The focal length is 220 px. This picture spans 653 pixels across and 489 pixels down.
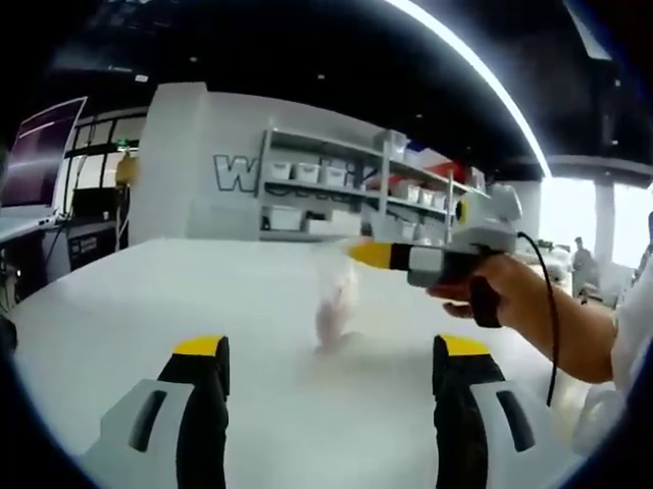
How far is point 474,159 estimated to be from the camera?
13.769 ft

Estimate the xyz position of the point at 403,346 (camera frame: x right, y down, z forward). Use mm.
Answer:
(94, 132, 246)

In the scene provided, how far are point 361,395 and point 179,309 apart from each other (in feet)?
0.93

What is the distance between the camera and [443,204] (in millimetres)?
3729

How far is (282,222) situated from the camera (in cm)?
250.9

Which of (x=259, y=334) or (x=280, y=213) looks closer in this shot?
(x=259, y=334)

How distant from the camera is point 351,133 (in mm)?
3294

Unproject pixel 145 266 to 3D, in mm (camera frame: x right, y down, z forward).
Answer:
(-496, 59, 421)

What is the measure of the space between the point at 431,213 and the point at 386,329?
430.1 cm

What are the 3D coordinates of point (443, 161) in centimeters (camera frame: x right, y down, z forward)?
(275.5, -202.6, 449.0)

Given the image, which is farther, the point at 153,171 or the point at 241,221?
the point at 153,171

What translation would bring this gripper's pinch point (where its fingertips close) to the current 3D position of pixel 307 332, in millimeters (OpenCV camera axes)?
(-28, 68, 149)

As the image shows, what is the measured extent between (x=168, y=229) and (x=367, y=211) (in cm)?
295.2

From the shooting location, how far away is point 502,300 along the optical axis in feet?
0.54

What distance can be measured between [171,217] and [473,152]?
5.85 metres

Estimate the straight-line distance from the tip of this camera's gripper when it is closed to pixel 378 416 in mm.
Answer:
100

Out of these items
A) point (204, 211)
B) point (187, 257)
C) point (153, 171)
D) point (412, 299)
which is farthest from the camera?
point (153, 171)

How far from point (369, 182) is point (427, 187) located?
4.952 feet

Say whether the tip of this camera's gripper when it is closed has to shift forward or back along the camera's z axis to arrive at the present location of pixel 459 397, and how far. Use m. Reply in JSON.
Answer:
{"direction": "back", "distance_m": 0.075}

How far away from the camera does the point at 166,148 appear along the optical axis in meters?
1.92

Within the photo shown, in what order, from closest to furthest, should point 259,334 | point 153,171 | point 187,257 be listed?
1. point 259,334
2. point 187,257
3. point 153,171

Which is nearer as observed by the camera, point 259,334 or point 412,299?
point 259,334

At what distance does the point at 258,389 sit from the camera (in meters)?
0.15

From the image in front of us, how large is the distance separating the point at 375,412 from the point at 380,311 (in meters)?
0.23

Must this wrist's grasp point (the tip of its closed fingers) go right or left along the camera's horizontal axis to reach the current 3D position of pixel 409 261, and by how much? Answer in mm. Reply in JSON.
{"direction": "right", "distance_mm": 76}

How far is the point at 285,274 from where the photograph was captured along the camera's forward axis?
547 millimetres

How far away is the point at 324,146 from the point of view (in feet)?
8.68
